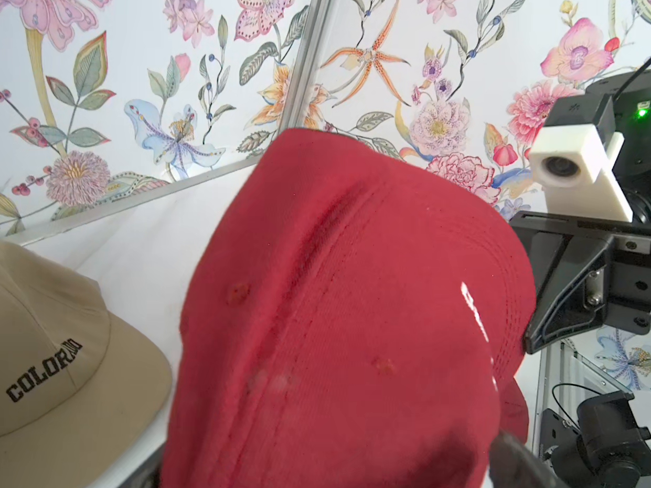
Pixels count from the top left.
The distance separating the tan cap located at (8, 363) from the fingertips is 0.345 metres.
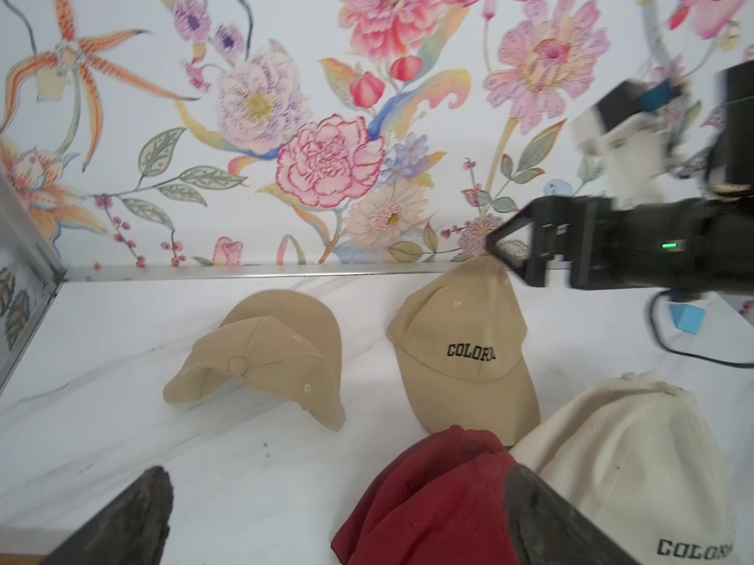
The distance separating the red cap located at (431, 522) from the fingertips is 0.197 metres.
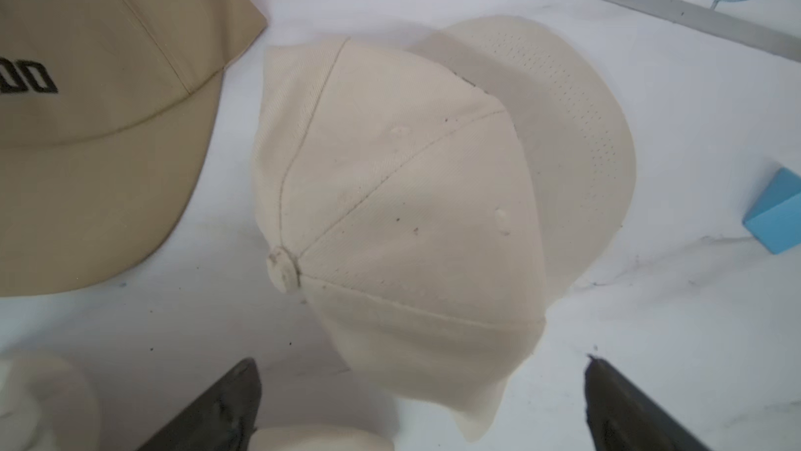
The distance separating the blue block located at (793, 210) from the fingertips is 0.265 metres.
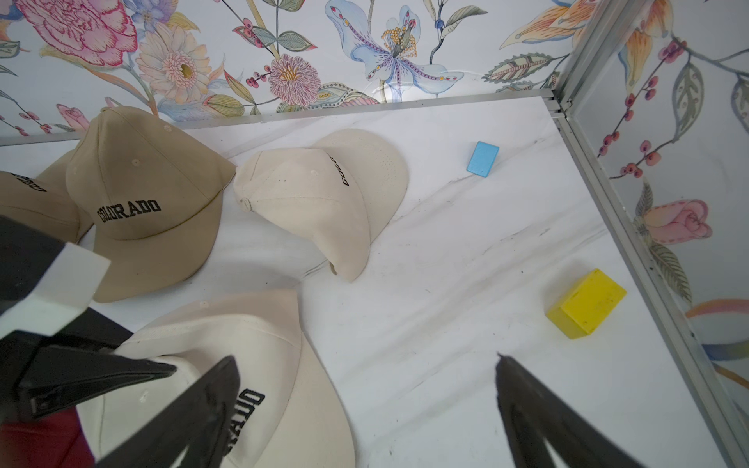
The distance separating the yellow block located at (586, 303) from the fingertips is 0.257 metres.
